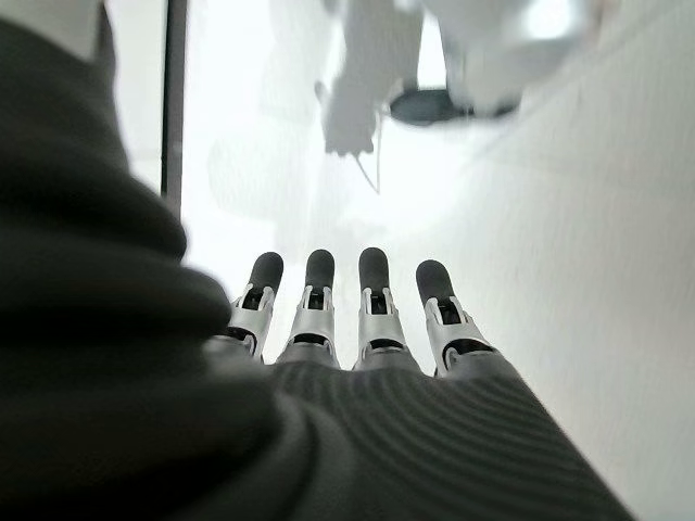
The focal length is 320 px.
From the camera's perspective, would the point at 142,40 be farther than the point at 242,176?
No

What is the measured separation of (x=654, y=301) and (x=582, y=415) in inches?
10.57

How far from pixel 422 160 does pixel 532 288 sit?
307 millimetres

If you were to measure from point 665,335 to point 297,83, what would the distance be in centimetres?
79.8

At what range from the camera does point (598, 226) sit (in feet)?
1.73

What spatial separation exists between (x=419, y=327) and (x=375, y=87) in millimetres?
446

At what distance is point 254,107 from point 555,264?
588 mm

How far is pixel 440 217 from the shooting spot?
0.57 metres

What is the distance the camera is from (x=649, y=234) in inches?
20.44

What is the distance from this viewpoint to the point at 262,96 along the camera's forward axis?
0.55 meters

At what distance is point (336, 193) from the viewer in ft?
1.92

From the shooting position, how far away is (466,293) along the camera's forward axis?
0.61 meters

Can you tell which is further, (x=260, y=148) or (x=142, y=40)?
(x=260, y=148)

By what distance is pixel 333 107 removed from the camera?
53.4 centimetres

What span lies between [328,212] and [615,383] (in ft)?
2.14

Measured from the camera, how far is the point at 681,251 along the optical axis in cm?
52.1

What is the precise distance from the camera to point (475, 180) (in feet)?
1.76

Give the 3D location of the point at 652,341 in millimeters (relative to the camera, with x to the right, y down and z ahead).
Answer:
(614, 147, 582)

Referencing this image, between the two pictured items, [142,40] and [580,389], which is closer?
[142,40]

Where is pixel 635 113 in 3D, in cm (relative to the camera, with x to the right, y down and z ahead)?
(46.7, -22.0, 46.5)

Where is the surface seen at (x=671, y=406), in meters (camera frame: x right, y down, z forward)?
(0.702, 0.288, 0.618)
